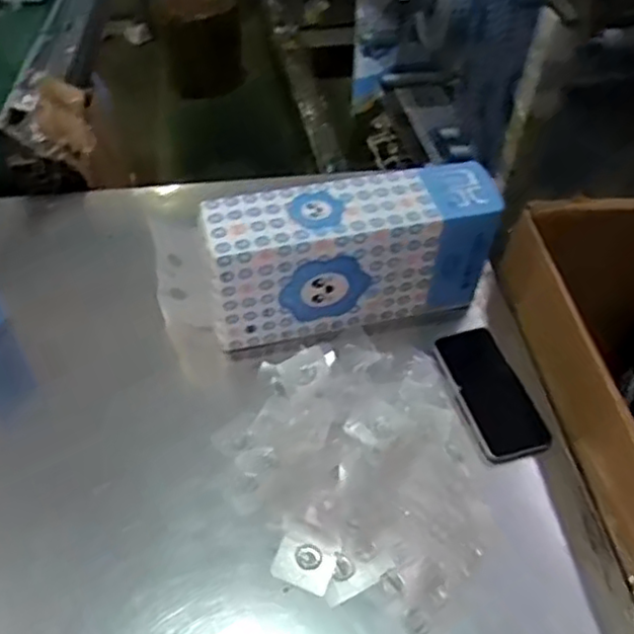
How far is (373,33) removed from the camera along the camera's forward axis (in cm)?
248.3

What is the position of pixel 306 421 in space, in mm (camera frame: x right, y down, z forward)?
(-11, 110, 712)

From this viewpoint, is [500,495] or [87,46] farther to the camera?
[87,46]

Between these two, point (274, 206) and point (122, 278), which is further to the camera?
point (122, 278)

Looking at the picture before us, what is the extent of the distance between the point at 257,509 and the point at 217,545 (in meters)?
0.050

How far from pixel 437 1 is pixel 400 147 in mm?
402

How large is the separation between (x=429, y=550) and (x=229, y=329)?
1.048ft

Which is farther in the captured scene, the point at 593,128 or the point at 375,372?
the point at 593,128

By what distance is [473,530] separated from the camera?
65.5 centimetres

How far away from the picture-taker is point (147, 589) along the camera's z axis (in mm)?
622

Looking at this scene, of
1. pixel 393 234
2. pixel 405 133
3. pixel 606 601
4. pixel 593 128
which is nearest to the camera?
pixel 606 601

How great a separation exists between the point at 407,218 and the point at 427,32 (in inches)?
56.93

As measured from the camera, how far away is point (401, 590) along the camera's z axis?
24.43 inches

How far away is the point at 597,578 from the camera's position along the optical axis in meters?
0.633

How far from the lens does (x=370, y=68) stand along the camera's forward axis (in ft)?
8.293

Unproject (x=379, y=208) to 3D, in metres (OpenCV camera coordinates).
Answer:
(0.067, -0.116, 0.725)

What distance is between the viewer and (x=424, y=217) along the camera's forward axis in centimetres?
72.1

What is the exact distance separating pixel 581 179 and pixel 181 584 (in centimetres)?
111.3

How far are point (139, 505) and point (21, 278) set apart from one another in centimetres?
48.4

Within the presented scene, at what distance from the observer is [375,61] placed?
8.264 feet

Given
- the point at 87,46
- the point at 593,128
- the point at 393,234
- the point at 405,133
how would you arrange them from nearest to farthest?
1. the point at 393,234
2. the point at 593,128
3. the point at 87,46
4. the point at 405,133

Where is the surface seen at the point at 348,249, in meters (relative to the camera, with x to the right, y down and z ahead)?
(0.034, -0.071, 0.716)

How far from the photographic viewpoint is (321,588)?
0.621 metres
